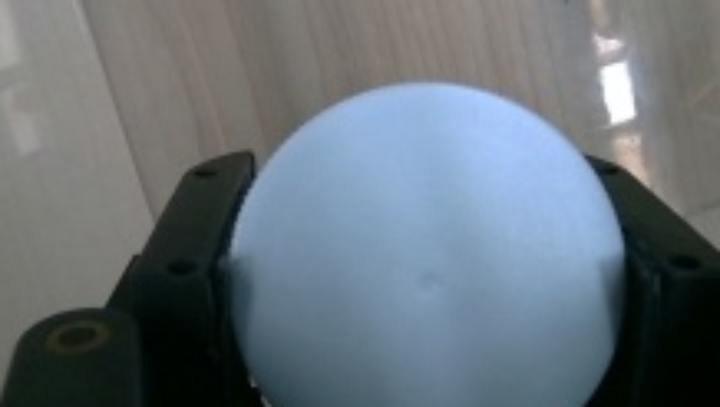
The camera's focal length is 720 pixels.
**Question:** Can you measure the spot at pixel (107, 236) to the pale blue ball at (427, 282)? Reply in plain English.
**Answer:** Straight line: 99 mm.

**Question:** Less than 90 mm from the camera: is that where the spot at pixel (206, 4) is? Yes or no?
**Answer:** No.

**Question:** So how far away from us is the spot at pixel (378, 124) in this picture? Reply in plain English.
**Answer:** Looks like 80 mm.

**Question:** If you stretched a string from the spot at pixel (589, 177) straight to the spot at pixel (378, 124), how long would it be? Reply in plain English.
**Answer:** I get 25 mm.

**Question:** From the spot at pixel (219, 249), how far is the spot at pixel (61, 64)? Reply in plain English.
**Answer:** The distance is about 87 mm.

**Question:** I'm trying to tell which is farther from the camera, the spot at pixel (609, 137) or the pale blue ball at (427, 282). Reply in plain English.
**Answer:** The spot at pixel (609, 137), by depth.

